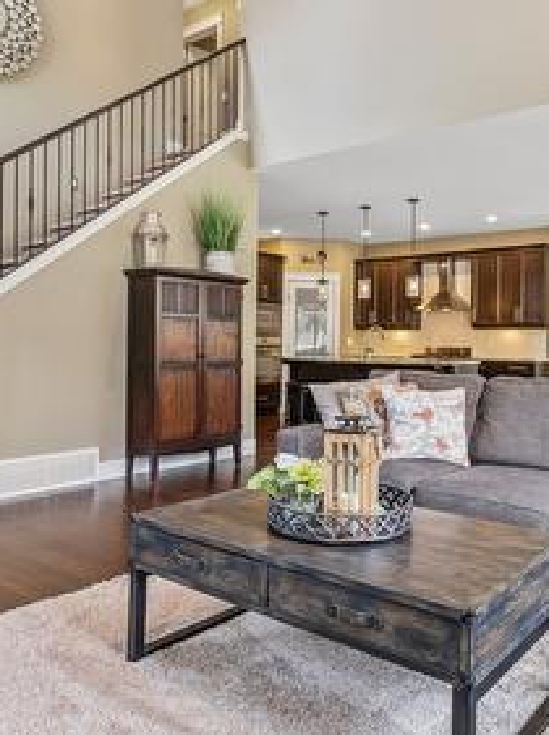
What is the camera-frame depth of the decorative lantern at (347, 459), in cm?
207.2
